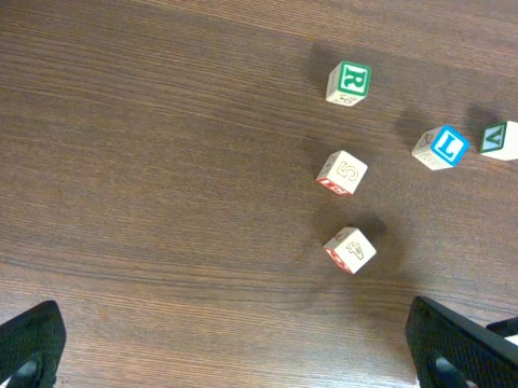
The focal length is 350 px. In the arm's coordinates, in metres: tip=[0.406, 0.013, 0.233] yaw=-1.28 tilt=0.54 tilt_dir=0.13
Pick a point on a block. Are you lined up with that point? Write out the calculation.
Block: pixel (351, 74)
Where the gripper would land: (212, 248)
Gap right in the image: about 0.126 m
Gap up in the image: about 0.164 m
Image right, in the arm's axes = (cos(yaw), sin(yaw)) = (cos(-1.28), sin(-1.28)) = (0.287, -0.958)
Image up, in the arm's axes = (-sin(yaw), cos(yaw)) = (0.958, 0.287)
Move = gap right * image right + gap up * image up = 0.126 * (0.287, -0.958) + 0.164 * (0.958, 0.287) = (0.193, -0.074) m
New position = tip + move = (0.406, 0.013) + (0.193, -0.074) = (0.599, -0.061) m
Distance to move = sqrt(0.193^2 + (-0.074)^2) = 0.207 m
Lined up (within 0.02 m)? 0.207 >= 0.02, so no
